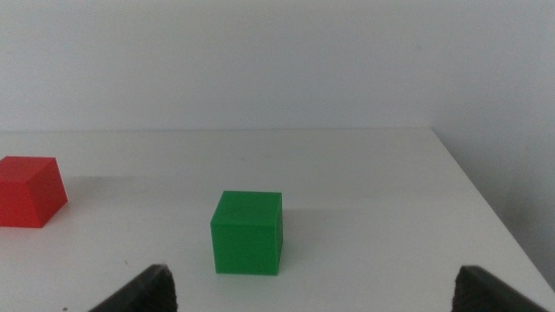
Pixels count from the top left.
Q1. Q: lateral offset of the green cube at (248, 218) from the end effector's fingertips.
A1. left 4.2 cm

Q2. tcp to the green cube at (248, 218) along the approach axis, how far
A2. about 22.3 cm

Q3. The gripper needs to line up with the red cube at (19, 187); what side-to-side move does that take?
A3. left 25.3 cm

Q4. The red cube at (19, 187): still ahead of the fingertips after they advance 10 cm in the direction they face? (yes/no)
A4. yes

